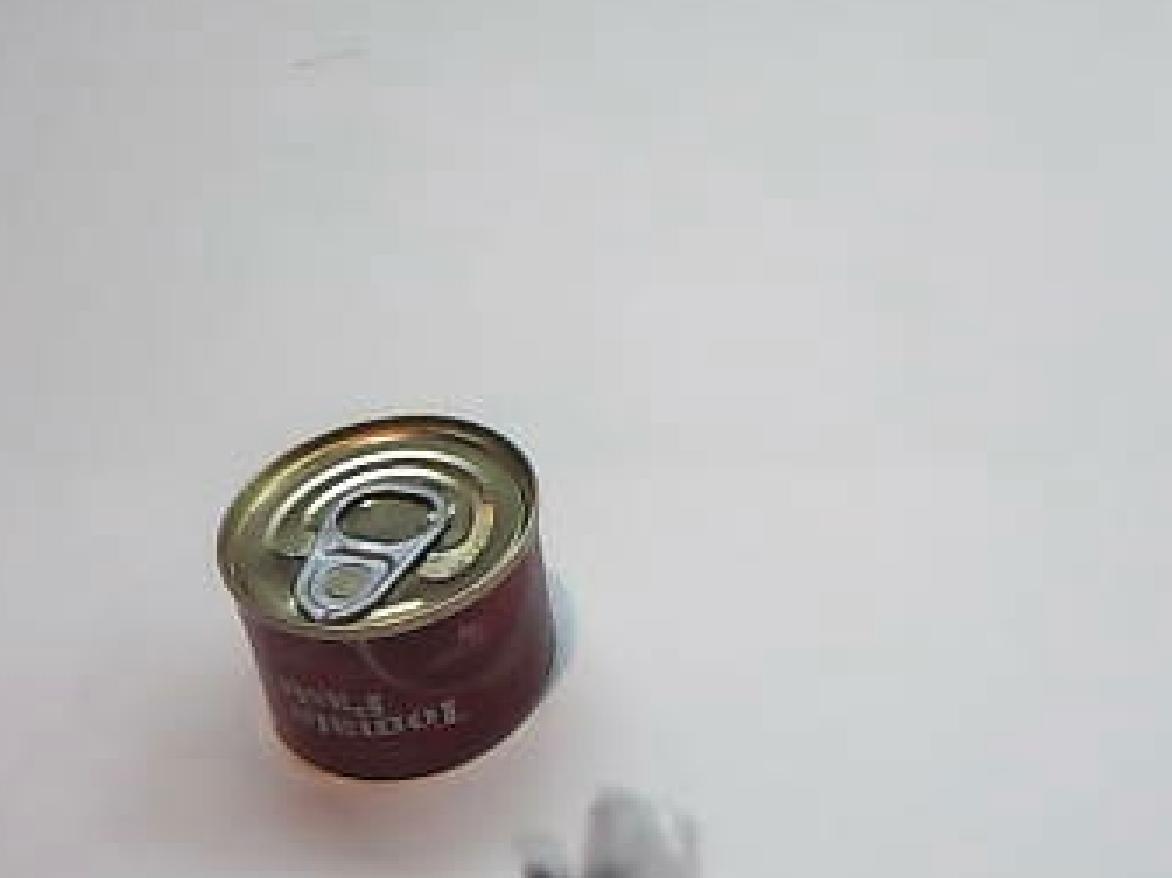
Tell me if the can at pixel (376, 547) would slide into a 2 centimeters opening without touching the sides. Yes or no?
No.
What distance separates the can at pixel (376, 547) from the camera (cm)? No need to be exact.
Approximately 27 centimeters.
